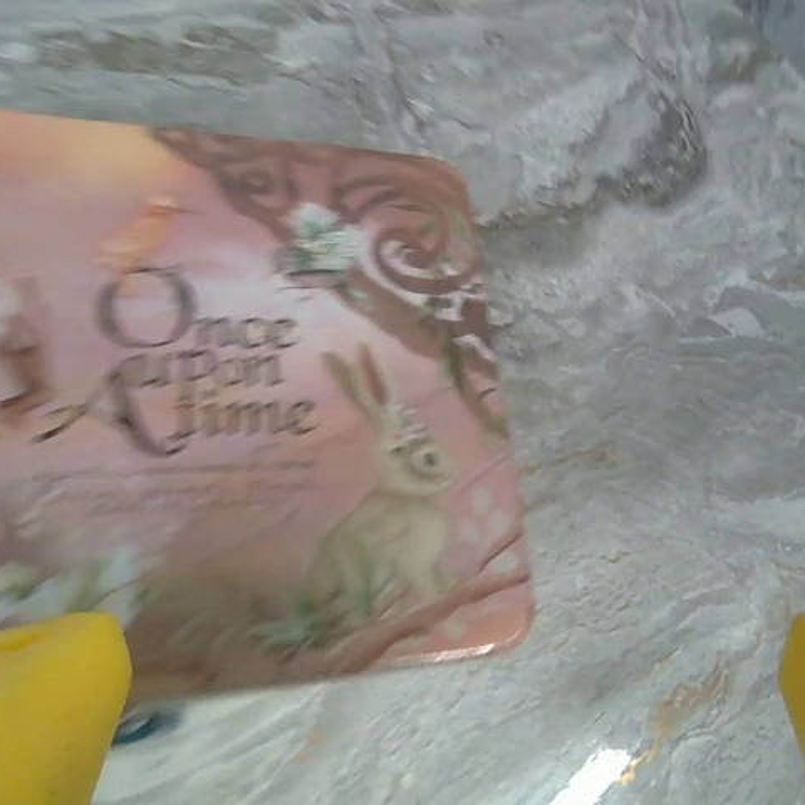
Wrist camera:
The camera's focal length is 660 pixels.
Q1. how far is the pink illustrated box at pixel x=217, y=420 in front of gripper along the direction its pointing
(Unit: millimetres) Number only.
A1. 96

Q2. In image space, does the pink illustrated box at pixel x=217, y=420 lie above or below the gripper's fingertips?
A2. above

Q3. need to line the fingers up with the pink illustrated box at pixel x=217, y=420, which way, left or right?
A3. left

